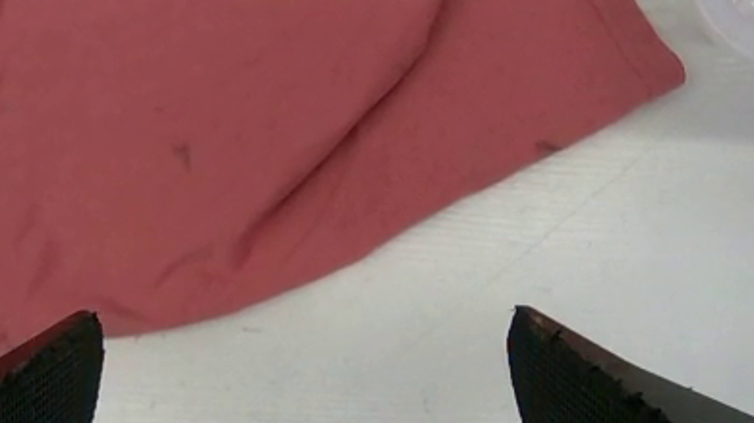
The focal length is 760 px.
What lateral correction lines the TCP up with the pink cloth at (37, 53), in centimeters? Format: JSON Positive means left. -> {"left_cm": 15.4}
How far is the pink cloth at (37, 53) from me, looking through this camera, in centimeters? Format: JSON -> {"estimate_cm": 42.6}
